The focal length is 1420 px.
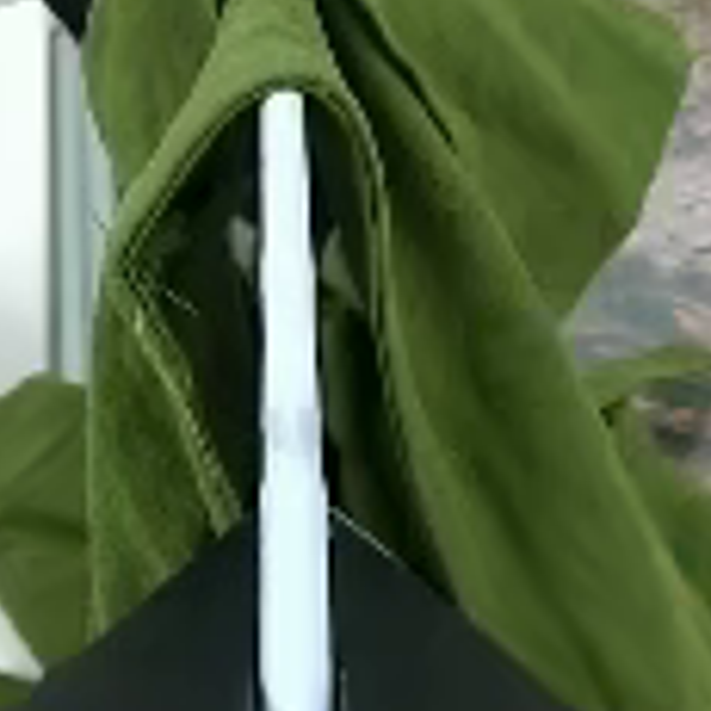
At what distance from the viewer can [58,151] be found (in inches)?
37.59

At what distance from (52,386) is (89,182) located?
23.7cm

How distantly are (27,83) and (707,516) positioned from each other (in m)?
0.66

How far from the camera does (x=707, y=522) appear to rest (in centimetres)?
55.9

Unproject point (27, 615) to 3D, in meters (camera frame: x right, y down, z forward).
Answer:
(-0.146, 0.116, 0.623)

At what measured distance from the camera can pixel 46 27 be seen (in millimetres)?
1098

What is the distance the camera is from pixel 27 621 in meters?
0.62

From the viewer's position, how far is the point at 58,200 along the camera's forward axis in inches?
35.75

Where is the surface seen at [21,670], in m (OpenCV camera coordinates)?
(-0.149, 0.141, 0.625)

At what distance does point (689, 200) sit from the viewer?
0.76m

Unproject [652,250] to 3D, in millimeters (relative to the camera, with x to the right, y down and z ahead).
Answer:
(153, -54, 741)

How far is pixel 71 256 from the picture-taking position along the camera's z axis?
2.823 feet

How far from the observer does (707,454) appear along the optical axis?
63.4 centimetres

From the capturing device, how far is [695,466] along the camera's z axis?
0.63 meters
